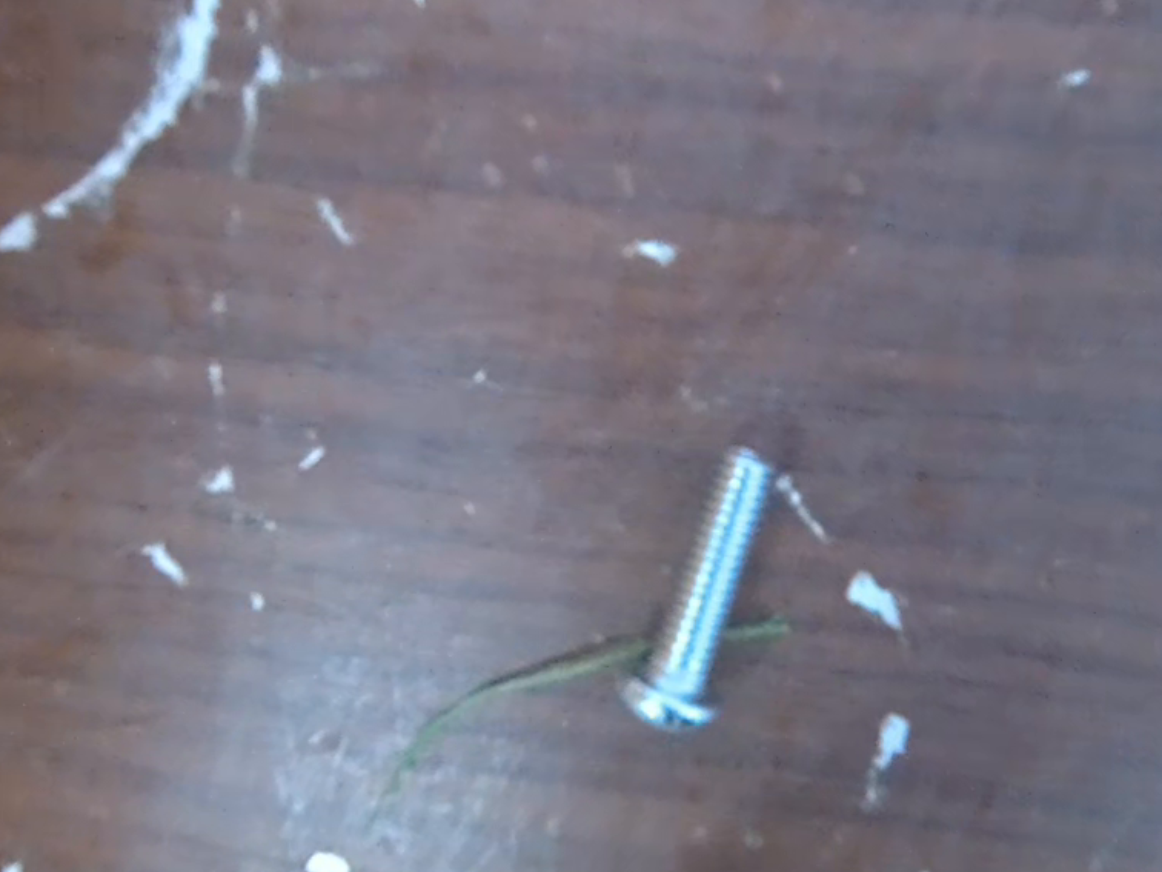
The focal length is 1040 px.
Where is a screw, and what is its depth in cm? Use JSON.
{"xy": [667, 702], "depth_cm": 9.0}
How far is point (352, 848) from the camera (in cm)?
10.4
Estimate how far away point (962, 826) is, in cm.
9.9
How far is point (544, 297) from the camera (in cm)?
9.0
